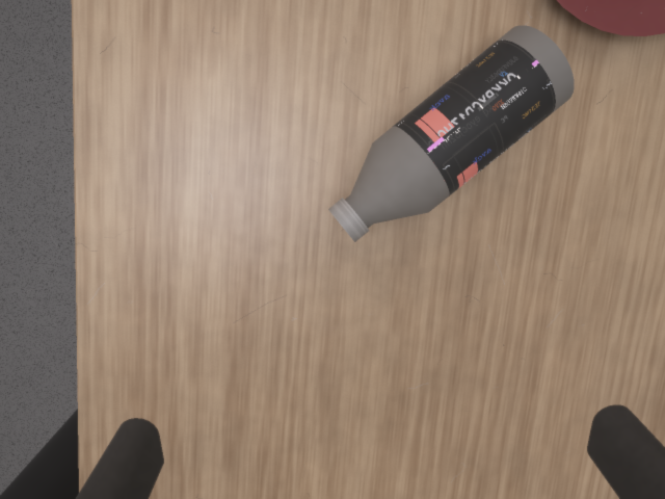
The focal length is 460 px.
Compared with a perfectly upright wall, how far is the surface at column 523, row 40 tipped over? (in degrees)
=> 43
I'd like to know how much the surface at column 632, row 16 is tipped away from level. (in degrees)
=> 23
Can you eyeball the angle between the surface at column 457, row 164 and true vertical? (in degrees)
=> 67
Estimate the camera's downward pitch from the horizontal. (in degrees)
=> 79
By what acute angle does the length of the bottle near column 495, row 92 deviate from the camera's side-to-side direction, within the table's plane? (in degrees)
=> 39
